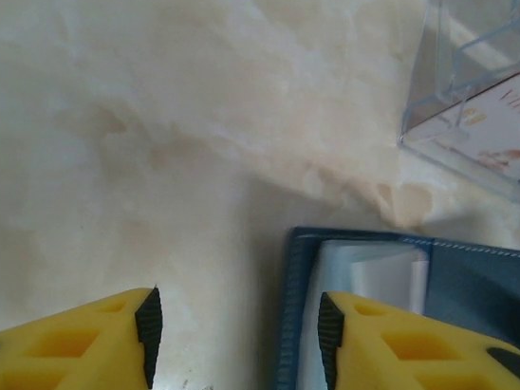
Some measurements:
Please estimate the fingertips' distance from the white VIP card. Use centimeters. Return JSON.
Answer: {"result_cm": 16.0}
